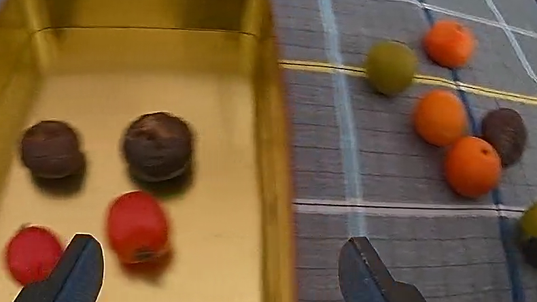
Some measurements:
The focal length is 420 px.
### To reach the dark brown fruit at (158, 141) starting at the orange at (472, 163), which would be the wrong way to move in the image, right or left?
right

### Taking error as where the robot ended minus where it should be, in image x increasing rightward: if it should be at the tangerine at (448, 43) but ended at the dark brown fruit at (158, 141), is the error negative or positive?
negative

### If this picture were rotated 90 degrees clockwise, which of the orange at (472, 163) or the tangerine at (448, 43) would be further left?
the orange

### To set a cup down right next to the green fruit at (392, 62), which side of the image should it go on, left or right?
right

